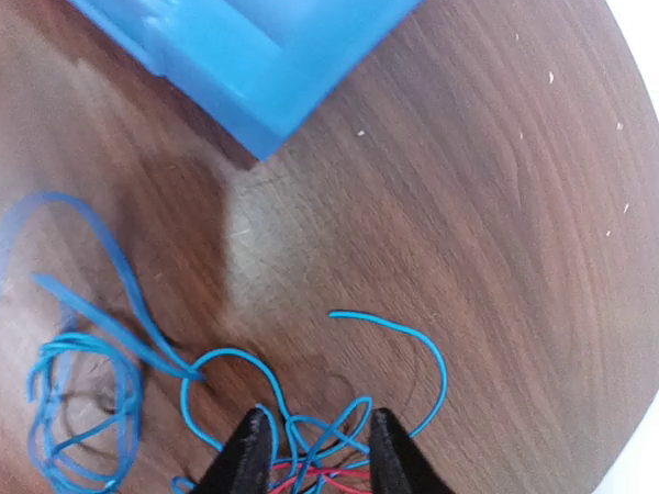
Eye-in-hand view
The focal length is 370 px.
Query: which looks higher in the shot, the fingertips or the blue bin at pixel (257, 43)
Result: the blue bin at pixel (257, 43)
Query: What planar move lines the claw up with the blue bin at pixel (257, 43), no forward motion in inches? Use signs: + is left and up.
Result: [+0.5, +3.7]
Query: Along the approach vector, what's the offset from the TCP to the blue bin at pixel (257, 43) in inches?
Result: 0.7
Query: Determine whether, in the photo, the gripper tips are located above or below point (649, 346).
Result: below
